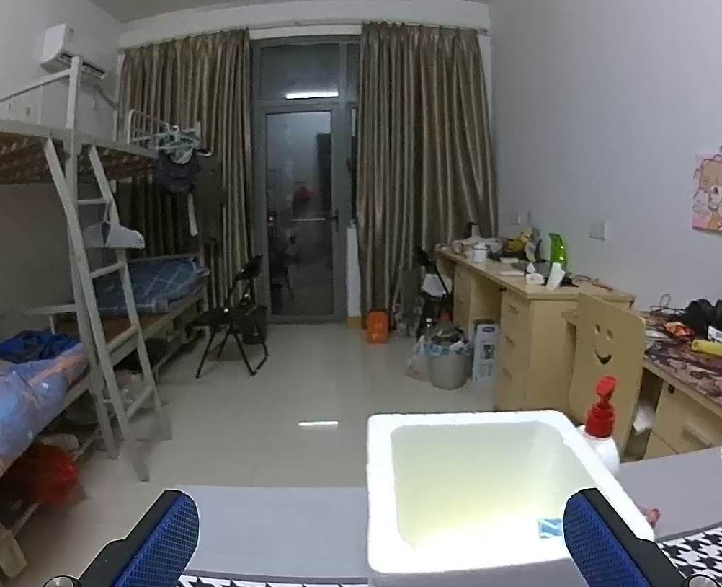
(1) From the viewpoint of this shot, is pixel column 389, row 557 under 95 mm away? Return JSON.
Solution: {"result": false}
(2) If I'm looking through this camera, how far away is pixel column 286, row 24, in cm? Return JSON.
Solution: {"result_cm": 340.3}
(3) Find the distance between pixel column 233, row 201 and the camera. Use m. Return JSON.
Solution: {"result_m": 3.616}
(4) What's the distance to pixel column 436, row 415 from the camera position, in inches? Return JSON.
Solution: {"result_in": 14.0}
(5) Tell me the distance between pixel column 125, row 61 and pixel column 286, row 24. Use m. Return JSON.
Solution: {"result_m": 1.529}
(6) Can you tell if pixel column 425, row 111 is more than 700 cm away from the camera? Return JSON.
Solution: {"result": false}
